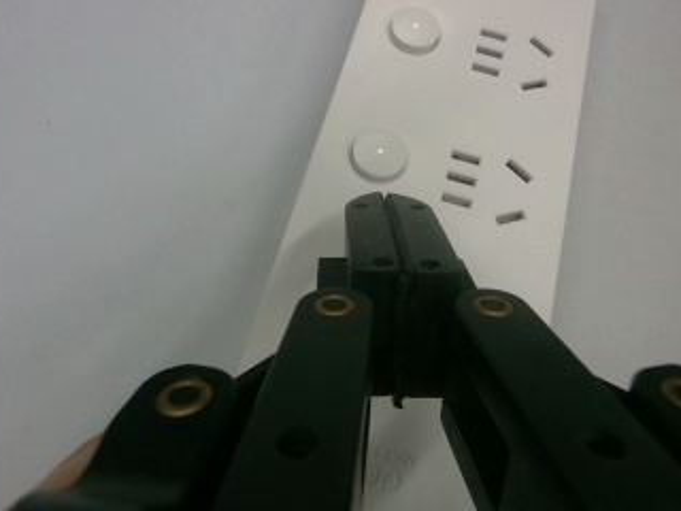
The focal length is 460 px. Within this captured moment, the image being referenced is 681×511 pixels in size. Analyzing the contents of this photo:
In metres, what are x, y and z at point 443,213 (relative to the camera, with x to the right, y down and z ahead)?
(0.027, -0.011, 0.119)

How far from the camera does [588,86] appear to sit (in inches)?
6.69

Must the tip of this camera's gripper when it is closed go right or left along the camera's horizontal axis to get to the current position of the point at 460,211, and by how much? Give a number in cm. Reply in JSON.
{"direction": "right", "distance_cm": 1.9}

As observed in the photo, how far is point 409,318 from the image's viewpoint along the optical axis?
81mm

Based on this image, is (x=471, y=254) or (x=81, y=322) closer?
(x=471, y=254)

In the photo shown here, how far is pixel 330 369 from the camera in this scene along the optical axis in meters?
0.062

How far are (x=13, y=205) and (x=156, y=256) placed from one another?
49mm

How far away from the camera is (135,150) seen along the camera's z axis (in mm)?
155

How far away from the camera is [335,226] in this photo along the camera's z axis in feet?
0.339

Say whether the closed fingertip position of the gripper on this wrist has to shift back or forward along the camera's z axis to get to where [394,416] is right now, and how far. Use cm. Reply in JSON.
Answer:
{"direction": "back", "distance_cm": 2.0}

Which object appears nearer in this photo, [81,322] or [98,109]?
[81,322]

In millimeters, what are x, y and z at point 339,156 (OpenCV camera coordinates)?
(0, -26, 122)

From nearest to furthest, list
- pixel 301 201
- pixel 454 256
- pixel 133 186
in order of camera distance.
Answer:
pixel 454 256 < pixel 301 201 < pixel 133 186

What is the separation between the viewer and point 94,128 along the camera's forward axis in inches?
6.20

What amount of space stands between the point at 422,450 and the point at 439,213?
57 mm

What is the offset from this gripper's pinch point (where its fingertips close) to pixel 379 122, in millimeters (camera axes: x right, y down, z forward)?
(-2, -38, 15)

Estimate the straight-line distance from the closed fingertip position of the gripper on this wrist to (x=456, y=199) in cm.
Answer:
2.7

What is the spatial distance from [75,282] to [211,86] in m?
0.080

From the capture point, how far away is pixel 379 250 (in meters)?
0.085

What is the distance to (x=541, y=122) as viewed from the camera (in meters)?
0.129

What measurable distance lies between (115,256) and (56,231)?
0.069ft

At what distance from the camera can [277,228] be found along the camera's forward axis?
0.148 meters

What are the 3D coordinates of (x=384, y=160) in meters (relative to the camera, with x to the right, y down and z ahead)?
(0.012, -0.025, 0.120)

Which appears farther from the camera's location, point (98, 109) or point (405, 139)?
point (98, 109)

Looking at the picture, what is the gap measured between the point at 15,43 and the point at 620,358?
230 mm

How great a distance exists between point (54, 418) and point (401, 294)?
10.8 centimetres

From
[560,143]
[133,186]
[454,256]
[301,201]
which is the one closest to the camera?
[454,256]
